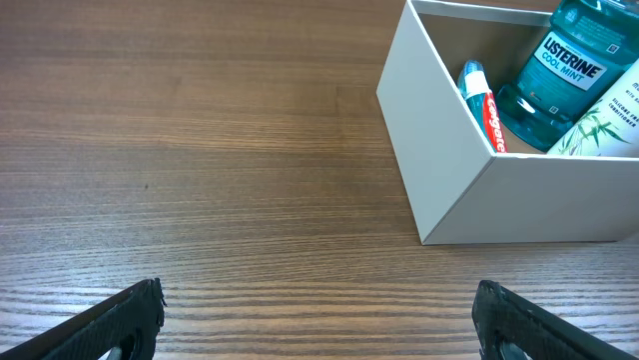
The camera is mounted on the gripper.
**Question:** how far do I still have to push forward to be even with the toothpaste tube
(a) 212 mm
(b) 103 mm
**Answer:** (a)

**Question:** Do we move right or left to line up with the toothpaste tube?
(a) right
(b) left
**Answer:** (a)

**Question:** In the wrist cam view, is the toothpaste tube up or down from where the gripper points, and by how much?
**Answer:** up by 19 mm

